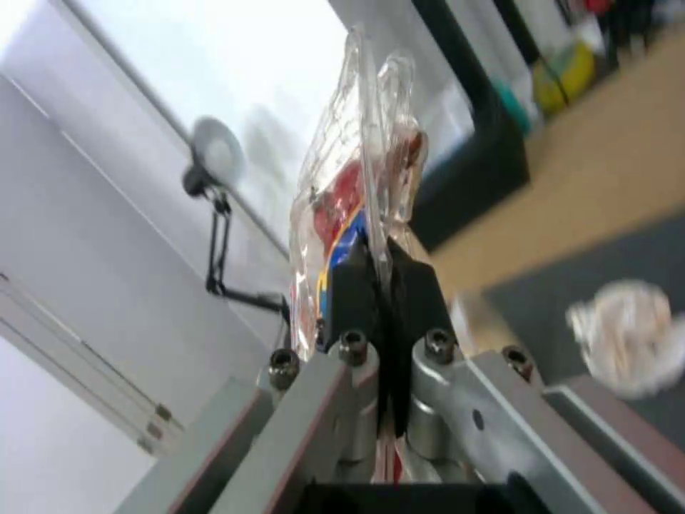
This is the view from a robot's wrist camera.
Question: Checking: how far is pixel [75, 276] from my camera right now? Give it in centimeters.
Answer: 103.9 centimeters, roughly.

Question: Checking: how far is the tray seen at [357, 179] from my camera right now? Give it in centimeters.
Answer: 13.8 centimeters, roughly.

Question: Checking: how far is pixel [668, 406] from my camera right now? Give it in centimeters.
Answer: 26.9 centimeters, roughly.

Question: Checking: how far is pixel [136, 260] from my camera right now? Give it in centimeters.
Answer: 119.5 centimeters, roughly.

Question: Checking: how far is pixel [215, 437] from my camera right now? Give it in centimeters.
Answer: 6.7 centimeters, roughly.

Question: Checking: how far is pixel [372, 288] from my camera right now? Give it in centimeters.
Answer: 11.3 centimeters, roughly.

